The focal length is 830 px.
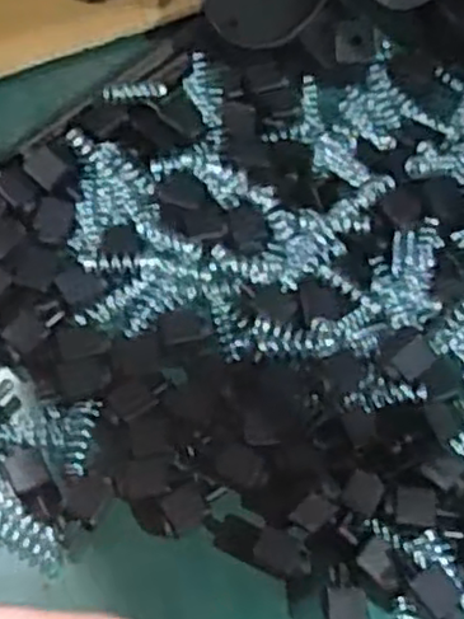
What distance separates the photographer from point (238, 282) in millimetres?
456

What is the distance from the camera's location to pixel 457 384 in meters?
0.432

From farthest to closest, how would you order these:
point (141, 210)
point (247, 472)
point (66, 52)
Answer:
1. point (66, 52)
2. point (141, 210)
3. point (247, 472)

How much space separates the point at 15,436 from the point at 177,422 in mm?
80

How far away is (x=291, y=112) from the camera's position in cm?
50.9

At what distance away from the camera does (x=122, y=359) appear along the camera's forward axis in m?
0.426

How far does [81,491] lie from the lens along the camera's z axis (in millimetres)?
397

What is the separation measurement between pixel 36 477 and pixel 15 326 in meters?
0.083

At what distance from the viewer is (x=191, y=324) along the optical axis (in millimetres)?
436

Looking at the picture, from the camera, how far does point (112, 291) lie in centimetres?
44.4

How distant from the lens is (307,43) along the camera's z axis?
0.511 m

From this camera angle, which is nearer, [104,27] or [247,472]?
[247,472]

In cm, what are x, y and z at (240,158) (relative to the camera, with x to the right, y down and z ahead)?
(0.5, -8.6, 49.1)

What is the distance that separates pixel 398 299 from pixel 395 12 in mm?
197

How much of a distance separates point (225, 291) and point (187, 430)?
8.3cm

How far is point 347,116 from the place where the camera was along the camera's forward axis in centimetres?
51.8

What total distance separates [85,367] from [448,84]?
286mm

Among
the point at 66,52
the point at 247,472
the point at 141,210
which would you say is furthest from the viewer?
the point at 66,52

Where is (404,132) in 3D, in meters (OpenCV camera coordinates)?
(0.102, -0.103, 0.505)

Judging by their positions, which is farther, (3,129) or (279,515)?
(3,129)

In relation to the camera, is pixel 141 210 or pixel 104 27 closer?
pixel 141 210

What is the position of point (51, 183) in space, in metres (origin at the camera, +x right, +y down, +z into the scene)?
(-0.097, -0.066, 0.455)

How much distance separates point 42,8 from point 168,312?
0.716ft
